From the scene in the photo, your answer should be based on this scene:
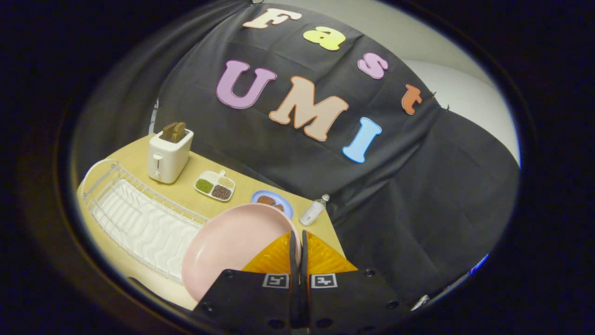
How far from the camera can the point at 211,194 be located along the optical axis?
1.716 feet

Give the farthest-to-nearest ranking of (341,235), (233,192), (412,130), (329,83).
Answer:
(341,235) > (412,130) > (329,83) > (233,192)

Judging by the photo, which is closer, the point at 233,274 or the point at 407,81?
the point at 233,274

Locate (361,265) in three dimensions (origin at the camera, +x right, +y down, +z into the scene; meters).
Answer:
(0.446, 0.765, 0.846)

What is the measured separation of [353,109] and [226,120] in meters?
0.723

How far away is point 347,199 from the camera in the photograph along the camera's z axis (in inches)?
40.62

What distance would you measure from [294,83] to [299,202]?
2.437 ft

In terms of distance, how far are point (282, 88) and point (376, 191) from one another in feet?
3.222

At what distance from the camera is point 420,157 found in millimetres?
866

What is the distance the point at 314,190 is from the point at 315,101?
612 mm

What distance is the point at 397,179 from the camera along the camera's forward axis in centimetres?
96.1

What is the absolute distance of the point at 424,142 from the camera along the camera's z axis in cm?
87.2

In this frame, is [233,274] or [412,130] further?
[412,130]

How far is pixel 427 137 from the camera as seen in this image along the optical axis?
841 millimetres

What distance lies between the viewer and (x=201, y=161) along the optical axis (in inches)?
26.21

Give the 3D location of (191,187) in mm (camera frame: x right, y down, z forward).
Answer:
(-440, 66, 504)

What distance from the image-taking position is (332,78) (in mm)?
674

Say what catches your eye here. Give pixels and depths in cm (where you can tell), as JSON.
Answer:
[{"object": "pink plate", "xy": [228, 244]}, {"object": "table", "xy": [195, 188], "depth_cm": 49.6}, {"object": "dish rack", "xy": [139, 218]}]
